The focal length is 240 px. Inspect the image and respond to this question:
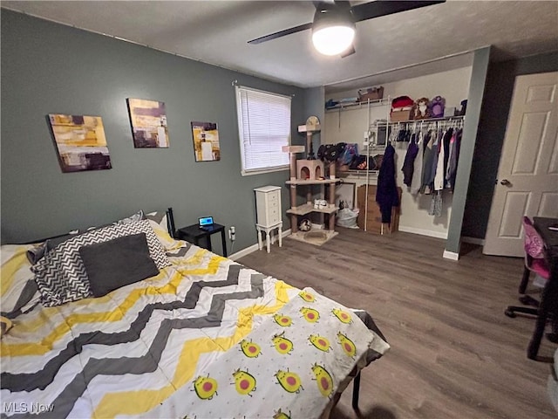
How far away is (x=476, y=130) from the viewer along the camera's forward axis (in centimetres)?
260

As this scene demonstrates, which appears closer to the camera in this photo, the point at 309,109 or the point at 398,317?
the point at 398,317

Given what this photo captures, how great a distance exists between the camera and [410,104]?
11.5 feet

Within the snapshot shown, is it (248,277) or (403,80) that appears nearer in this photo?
(248,277)

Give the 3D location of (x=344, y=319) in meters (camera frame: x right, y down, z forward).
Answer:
(0.34, 0.56, 1.21)

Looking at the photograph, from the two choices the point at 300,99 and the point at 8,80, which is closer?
the point at 8,80

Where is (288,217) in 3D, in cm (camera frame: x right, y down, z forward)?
(16, 14, 411)

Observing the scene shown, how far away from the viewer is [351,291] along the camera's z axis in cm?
244

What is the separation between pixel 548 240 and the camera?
5.42ft

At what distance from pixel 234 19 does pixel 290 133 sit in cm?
224

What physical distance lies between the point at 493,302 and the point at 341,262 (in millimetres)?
1467

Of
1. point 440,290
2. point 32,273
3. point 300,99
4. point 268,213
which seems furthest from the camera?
point 300,99

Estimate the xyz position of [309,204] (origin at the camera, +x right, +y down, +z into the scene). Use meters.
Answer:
(0.55, -0.08, 4.21)

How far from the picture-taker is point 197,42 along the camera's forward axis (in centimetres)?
211

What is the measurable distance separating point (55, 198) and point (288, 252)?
2533mm

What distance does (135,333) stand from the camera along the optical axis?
1187mm

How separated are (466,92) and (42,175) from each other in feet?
15.4

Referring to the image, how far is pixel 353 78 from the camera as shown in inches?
132

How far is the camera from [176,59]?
238 centimetres

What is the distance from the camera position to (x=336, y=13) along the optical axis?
1275 millimetres

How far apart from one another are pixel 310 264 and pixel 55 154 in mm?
2665

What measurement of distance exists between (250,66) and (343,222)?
2867 mm

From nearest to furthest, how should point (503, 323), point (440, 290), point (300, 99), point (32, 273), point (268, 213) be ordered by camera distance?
1. point (32, 273)
2. point (503, 323)
3. point (440, 290)
4. point (268, 213)
5. point (300, 99)
